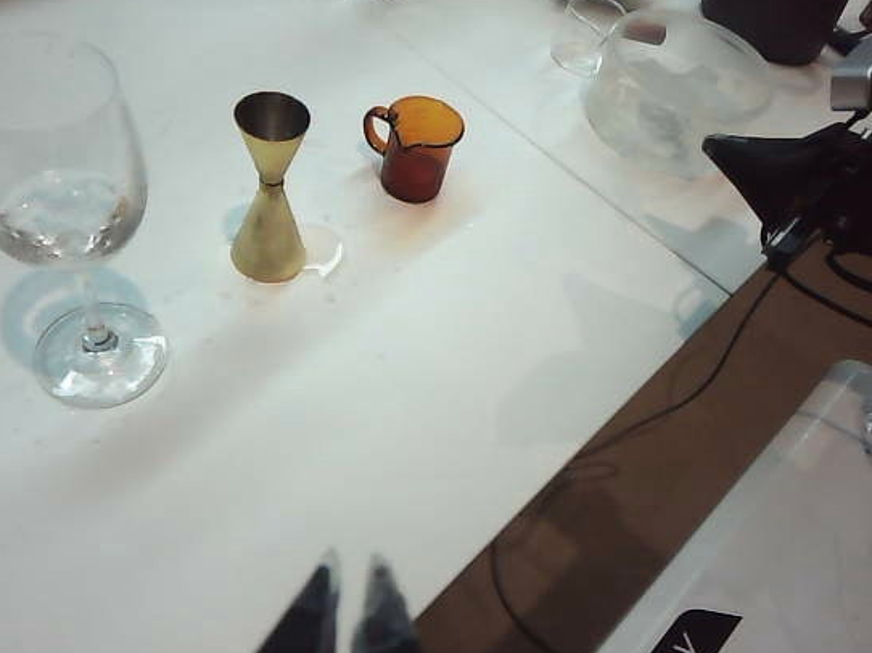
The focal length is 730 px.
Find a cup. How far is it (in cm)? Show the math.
Position in the image: (425, 131)
Opposite edges: (405, 99), (433, 194)
Apparent size = sqrt((433 - 405)^2 + (194 - 99)^2) = 99 px
Physical size: about 7.5 cm
Distance = focal length * physical size / apparent size = 730 * 7.5 / 99 = 55.3 cm
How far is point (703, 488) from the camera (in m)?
1.357
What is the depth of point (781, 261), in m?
0.443
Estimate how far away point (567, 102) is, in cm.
69.1
